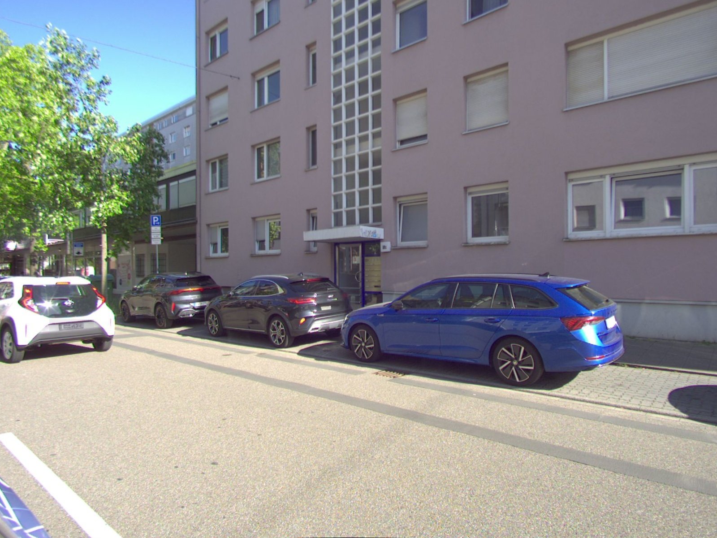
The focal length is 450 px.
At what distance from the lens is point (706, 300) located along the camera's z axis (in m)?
8.19

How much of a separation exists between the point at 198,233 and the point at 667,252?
17138 millimetres

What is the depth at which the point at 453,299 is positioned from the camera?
6.58 m

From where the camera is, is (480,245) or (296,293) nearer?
(296,293)

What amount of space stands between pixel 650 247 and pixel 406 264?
569 centimetres

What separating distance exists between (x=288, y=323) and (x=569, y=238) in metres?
6.22

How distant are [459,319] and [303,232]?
7969mm

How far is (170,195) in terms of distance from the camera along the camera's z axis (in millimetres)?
26055

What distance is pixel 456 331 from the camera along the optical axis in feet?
21.5

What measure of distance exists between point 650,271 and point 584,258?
1.21 meters

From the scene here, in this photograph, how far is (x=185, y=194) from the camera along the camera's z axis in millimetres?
24870

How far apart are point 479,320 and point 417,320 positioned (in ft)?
3.35

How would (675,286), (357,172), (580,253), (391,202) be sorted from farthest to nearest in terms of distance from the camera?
(357,172) → (391,202) → (580,253) → (675,286)

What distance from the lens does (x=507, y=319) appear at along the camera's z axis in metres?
6.10

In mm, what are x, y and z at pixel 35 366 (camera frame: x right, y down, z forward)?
(-5490, 1602, 7513)

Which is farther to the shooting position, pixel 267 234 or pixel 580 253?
pixel 267 234

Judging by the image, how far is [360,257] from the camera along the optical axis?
13823 millimetres

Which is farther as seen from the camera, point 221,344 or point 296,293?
point 221,344

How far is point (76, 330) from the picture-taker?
7804mm

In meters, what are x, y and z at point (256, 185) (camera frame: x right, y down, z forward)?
(-3.93, -3.11, 17.07)

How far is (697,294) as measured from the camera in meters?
8.28

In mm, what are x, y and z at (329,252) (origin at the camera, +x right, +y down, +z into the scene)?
(-940, -522, 14495)

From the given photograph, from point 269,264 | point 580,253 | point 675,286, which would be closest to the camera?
point 675,286
